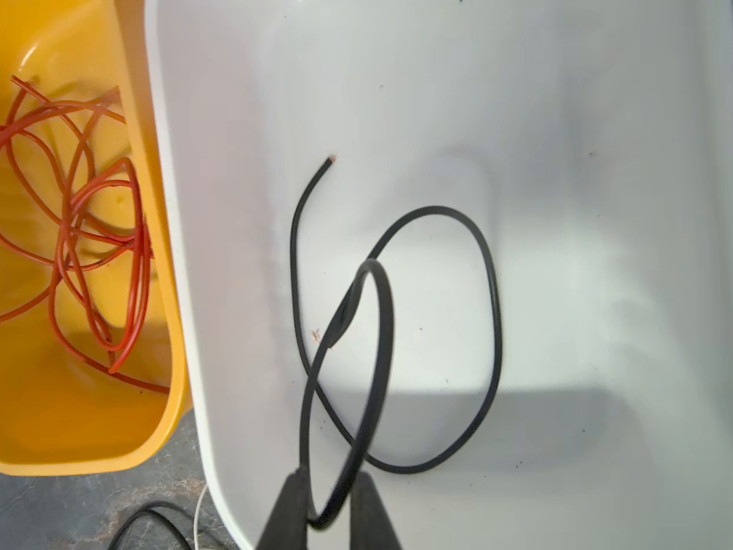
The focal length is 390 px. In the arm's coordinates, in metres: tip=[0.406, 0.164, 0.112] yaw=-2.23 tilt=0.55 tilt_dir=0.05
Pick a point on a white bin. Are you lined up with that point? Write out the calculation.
White bin: at (610, 86)
Where the gripper would land: (398, 375)
Offset right in the picture ≈ 0.075 m
Offset up in the picture ≈ 0.107 m
Picture right, in the arm's axes = (cos(yaw), sin(yaw)) = (cos(-2.23), sin(-2.23)) = (-0.612, -0.790)
Picture up, in the arm's axes = (-sin(yaw), cos(yaw)) = (0.790, -0.612)
Move = offset right * picture right + offset up * picture up = 0.075 * (-0.612, -0.790) + 0.107 * (0.790, -0.612) = (0.039, -0.125) m
Target = tip + move = (0.406, 0.164) + (0.039, -0.125) = (0.445, 0.039) m
Length of the move = sqrt(0.039^2 + (-0.125)^2) = 0.131 m
Lined up (within 0.02 m)? 0.131 >= 0.02, so no
